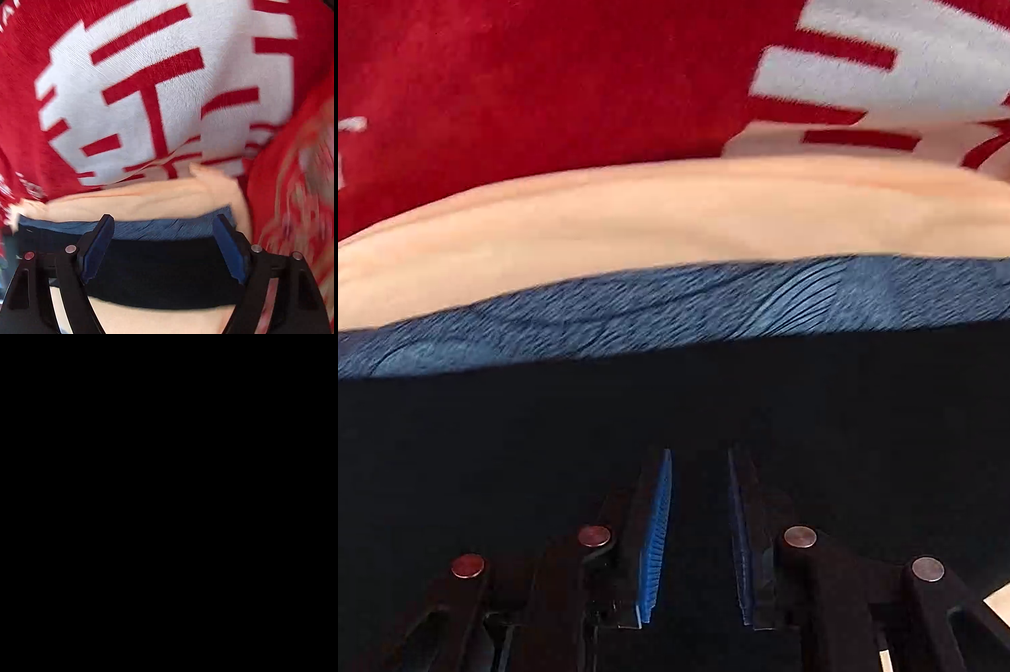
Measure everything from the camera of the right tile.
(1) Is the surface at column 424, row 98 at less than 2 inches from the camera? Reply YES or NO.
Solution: NO
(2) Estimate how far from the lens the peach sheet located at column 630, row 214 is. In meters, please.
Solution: 0.157
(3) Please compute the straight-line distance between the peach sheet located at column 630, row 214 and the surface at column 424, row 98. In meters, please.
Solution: 0.095
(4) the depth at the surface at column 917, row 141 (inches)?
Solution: 6.3
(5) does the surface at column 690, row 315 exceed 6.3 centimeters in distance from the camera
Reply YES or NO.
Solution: YES
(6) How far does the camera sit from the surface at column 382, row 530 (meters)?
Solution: 0.110
